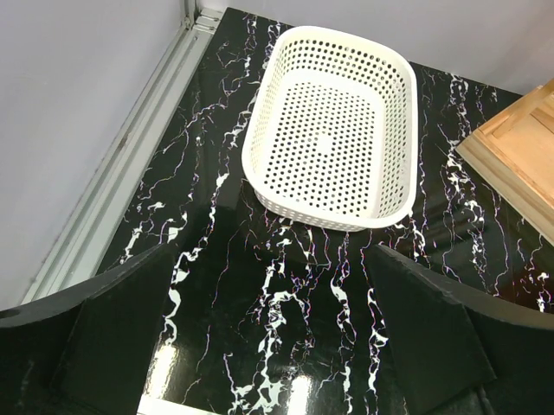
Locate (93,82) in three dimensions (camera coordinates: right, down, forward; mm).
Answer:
(-257, -178, 465)

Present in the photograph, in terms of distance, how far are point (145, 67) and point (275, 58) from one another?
0.800ft

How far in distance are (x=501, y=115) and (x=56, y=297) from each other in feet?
2.356

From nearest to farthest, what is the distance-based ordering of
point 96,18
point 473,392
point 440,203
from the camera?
point 473,392, point 96,18, point 440,203

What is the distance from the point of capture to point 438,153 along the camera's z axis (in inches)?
23.99

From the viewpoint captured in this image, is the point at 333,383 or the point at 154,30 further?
the point at 154,30

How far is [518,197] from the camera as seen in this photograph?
0.566m

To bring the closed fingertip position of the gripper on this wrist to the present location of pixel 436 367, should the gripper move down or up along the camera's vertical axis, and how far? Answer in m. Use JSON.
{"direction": "down", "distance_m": 0.023}

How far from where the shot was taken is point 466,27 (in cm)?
62.7

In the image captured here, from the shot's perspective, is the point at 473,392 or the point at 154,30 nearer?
the point at 473,392

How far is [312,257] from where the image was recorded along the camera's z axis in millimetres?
486

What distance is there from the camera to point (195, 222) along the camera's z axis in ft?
1.582

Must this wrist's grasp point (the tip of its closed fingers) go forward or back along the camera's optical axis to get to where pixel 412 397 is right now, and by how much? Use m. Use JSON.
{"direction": "back", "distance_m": 0.043}

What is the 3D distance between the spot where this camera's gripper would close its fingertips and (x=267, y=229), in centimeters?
34.6

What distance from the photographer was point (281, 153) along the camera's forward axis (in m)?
0.548

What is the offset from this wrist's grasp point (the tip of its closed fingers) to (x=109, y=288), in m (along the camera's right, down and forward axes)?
(-0.045, 0.002, -0.057)

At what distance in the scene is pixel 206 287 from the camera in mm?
445

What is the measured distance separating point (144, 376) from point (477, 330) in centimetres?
10.5

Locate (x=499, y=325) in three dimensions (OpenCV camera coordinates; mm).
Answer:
(44, 23, 66)

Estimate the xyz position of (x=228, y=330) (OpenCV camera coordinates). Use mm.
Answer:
(-63, 152, 426)

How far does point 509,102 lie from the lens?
0.703 m

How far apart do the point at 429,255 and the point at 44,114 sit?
55.3 centimetres

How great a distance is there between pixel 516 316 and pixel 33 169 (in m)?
0.479

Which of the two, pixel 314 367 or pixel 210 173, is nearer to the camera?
pixel 314 367

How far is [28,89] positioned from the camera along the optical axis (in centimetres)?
35.7

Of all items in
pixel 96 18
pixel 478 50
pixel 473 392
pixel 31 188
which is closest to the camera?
pixel 473 392

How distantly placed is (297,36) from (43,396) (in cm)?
61.0
